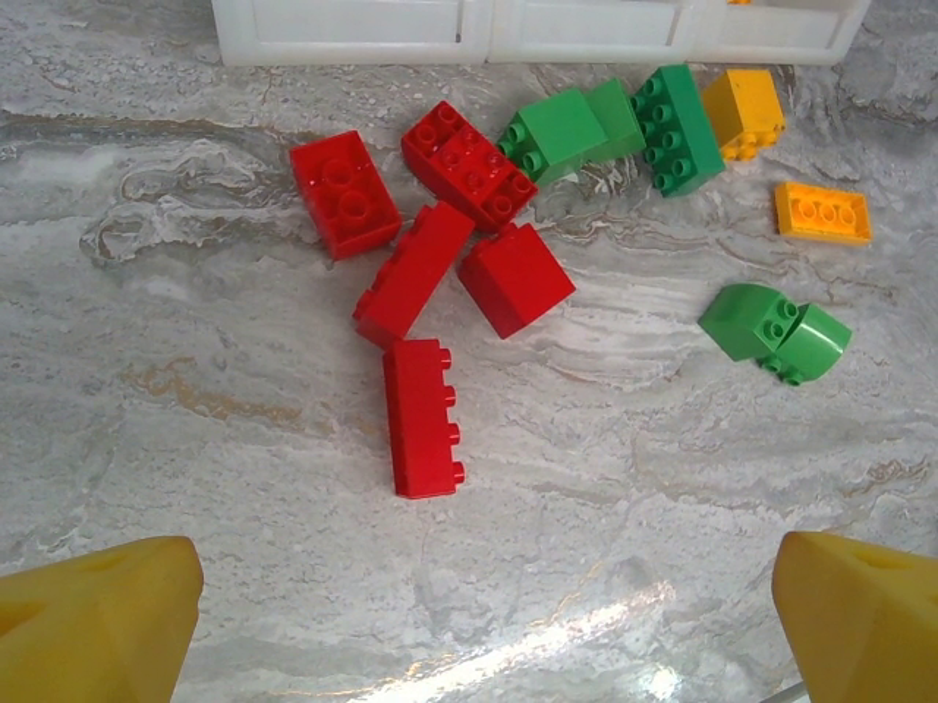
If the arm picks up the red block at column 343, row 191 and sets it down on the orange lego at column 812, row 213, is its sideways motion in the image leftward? No.
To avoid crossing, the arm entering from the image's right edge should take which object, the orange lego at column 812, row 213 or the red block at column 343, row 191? The orange lego.
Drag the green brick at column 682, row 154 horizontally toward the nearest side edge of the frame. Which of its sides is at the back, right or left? Left.
